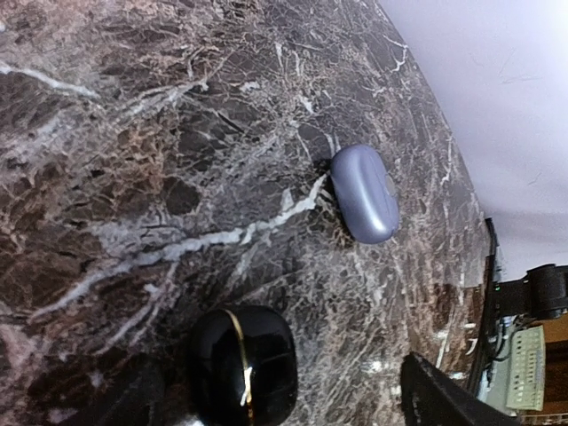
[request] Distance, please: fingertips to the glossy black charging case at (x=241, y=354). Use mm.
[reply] 16 millimetres
